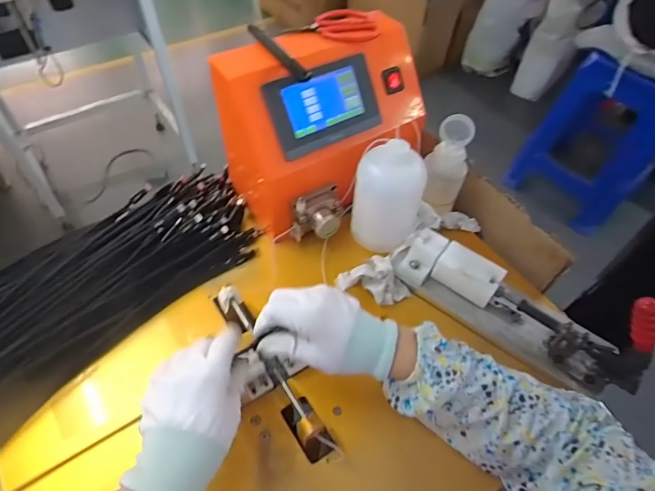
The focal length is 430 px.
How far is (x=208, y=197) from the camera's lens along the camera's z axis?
0.548 m

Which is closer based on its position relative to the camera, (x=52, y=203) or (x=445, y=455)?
(x=445, y=455)

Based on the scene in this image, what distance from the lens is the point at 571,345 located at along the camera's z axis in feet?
1.503

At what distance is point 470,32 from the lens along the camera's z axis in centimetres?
198.1

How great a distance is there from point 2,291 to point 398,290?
0.432 meters

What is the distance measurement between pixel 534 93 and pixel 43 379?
2188 mm

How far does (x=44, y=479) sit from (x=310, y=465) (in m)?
0.238

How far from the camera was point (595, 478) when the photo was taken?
1.023 ft

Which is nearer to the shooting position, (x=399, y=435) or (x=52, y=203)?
(x=399, y=435)

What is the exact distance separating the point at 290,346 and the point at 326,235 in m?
0.188

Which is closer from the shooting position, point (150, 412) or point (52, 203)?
point (150, 412)

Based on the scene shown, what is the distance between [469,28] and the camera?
79.09 inches

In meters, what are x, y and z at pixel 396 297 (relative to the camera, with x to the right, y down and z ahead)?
(0.082, 0.062, 0.507)

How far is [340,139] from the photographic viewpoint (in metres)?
0.509

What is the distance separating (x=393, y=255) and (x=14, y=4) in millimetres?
1203

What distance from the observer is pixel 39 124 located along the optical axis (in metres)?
1.546

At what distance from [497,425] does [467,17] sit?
2093mm

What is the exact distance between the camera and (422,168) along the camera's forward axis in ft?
1.595

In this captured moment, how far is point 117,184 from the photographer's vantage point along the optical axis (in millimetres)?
1636

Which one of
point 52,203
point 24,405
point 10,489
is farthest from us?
point 52,203

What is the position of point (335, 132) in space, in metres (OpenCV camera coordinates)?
(0.010, -0.134, 0.504)

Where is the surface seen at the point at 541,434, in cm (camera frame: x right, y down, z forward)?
(17.8, 15.8, 35.6)

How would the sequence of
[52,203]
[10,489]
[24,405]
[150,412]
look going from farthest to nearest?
[52,203], [24,405], [10,489], [150,412]
